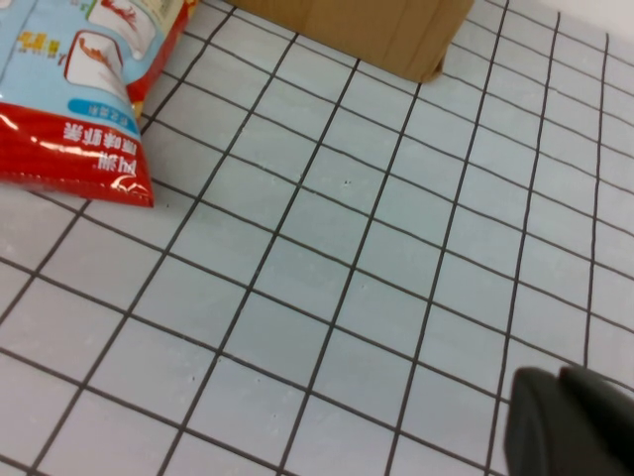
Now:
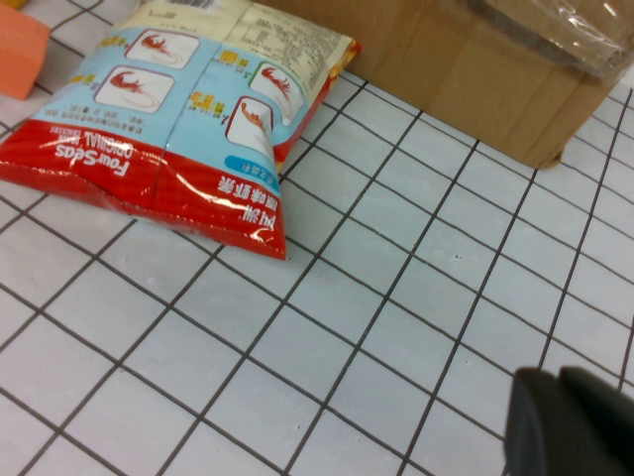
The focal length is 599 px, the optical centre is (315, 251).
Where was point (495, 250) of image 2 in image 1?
[384, 171]
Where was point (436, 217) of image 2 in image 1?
[321, 144]
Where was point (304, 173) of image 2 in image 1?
[174, 112]
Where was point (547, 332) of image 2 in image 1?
[440, 246]
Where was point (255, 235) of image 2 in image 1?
[116, 184]
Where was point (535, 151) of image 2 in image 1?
[415, 64]
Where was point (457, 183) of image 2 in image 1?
[340, 107]
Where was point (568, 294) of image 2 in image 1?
[458, 205]
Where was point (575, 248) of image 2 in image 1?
[462, 159]
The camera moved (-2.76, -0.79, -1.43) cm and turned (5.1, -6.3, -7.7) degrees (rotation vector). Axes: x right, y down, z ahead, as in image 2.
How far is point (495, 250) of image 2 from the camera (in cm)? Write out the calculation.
In image 1: (384, 171)
Lens distortion: small
Without the rotation = (384, 171) rotated by (-5.1, 6.3, 7.7) degrees = (458, 238)
Disparity in x = 458 - 495 = -37 px
Pixels from centre = 458 - 315 = 143 px
Depth = (focal length · move right - pixels from centre · move ahead) / disparity = (599 · (-2.76) - 143 · (-1.43)) / (-37) = (-1653.24 - (-204.49)) / (-37) = -1448.75 / (-37) = 39.2 cm
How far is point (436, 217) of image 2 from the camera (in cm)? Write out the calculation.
In image 1: (321, 144)
Lens distortion: small
Without the rotation = (321, 144) rotated by (-5.1, 6.3, 7.7) degrees = (397, 204)
Disparity in x = 397 - 436 = -39 px
Pixels from centre = 397 - 315 = 82 px
Depth = (focal length · move right - pixels from centre · move ahead) / disparity = (599 · (-2.76) - 82 · (-1.43)) / (-39) = (-1653.24 - (-117.26)) / (-39) = -1535.98 / (-39) = 39.4 cm
